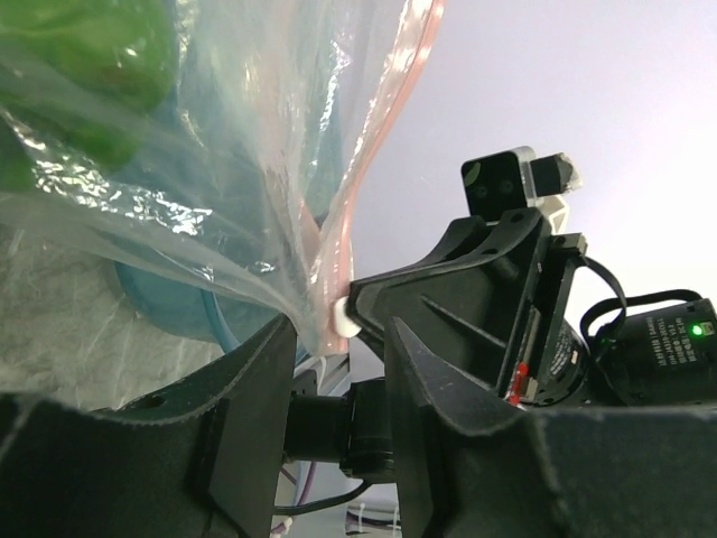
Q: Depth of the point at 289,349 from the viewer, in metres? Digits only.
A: 0.135
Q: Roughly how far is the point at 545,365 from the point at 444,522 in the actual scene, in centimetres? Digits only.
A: 15.6
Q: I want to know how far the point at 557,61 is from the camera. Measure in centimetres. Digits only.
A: 63.0
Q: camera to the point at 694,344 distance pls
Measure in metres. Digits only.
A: 0.220
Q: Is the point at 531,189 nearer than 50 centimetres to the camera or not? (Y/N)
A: Y
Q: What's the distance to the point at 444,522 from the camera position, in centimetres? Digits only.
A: 6.2
